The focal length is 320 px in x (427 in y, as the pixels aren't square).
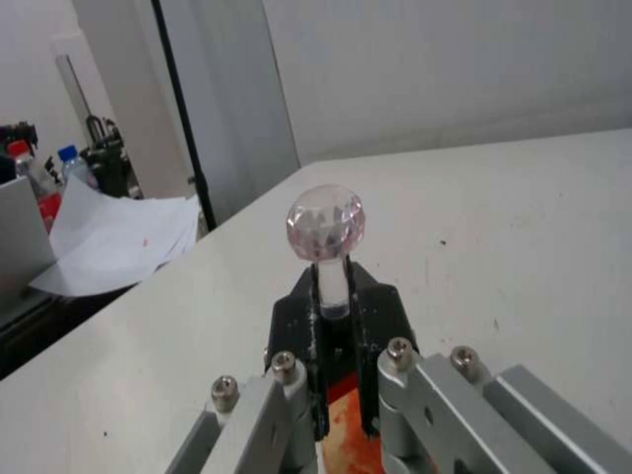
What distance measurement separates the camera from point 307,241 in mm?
112

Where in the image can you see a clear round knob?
(326, 222)

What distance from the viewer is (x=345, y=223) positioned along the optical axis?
0.110 metres
